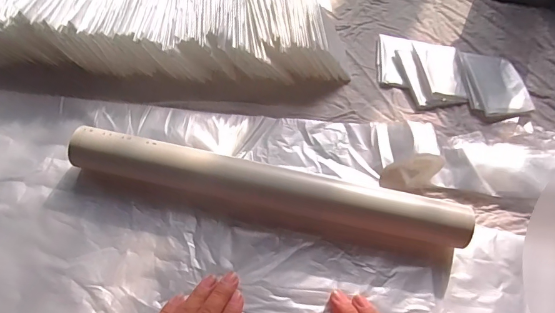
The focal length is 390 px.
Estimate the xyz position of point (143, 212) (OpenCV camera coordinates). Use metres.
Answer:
(-0.122, 0.051, 0.359)

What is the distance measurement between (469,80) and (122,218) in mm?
412

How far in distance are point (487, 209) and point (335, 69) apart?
0.708 feet

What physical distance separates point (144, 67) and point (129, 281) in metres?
0.23

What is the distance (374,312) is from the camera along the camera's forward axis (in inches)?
12.57

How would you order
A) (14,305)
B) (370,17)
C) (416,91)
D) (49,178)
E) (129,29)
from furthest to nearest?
(370,17) > (416,91) > (129,29) > (49,178) > (14,305)

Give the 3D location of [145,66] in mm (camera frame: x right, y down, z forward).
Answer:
(-147, -100, 440)

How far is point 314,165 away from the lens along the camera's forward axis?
399 mm

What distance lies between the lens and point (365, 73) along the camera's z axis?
1.558 feet

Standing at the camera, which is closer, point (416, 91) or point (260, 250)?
point (260, 250)

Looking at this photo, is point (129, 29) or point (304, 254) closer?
point (304, 254)

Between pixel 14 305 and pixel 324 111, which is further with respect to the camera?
pixel 324 111

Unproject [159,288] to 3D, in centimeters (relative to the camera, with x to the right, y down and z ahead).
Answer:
(-9.8, 11.0, 32.8)

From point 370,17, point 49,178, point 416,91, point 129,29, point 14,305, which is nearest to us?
point 14,305

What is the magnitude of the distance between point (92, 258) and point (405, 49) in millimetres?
417

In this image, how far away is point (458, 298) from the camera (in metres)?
0.34

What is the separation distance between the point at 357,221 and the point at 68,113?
309 millimetres

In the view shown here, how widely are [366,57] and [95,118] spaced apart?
1.055ft

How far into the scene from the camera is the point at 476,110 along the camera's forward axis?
1.484ft

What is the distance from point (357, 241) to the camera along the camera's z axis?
0.36 m

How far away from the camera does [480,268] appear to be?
1.168 feet

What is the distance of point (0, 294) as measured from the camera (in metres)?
0.31

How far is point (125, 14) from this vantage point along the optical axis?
0.42 m
